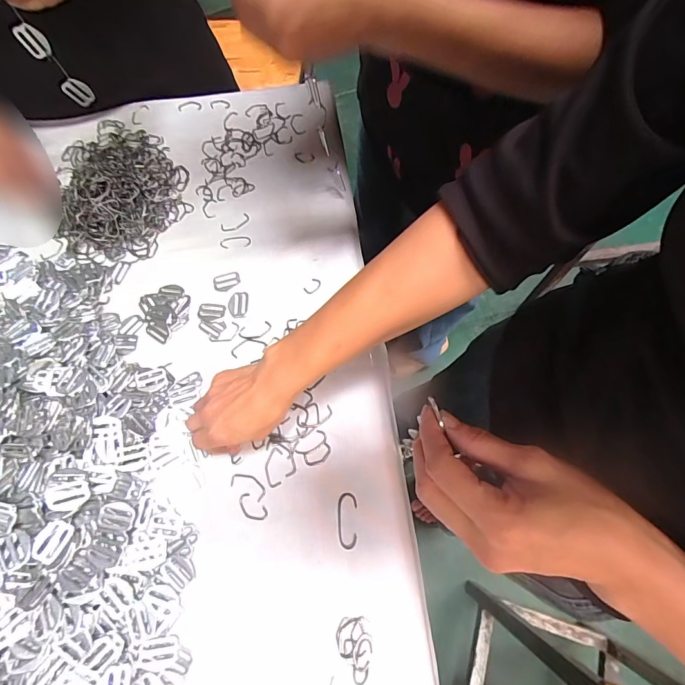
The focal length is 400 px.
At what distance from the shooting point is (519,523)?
19.3cm

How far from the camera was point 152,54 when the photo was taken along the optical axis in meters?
0.600

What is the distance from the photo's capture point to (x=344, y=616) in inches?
14.36

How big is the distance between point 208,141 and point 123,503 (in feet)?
1.615

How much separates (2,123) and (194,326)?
382mm

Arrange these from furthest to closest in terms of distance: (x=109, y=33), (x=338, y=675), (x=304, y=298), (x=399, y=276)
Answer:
(x=109, y=33) > (x=304, y=298) > (x=338, y=675) > (x=399, y=276)

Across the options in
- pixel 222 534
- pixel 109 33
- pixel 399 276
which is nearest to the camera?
pixel 399 276

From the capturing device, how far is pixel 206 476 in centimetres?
41.2

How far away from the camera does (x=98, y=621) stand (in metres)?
0.351

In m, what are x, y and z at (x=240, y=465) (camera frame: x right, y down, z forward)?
(-0.106, 0.128, 0.415)

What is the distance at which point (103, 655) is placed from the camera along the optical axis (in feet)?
1.128

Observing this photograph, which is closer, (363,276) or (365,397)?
(363,276)

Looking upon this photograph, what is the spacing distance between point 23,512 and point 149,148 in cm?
48.7

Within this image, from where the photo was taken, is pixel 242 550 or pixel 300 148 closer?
pixel 242 550

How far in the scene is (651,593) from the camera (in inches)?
7.73

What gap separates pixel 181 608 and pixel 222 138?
58.7 centimetres

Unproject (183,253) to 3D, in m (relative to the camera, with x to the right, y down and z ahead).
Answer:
(-0.204, -0.114, 0.515)

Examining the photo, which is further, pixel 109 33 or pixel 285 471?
pixel 109 33

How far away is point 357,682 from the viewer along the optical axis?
343 mm

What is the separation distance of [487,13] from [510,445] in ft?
0.962

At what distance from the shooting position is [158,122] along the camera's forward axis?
59.8 cm

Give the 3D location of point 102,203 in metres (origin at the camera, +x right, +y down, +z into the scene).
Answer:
(-0.302, -0.175, 0.503)

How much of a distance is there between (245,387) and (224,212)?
0.289m
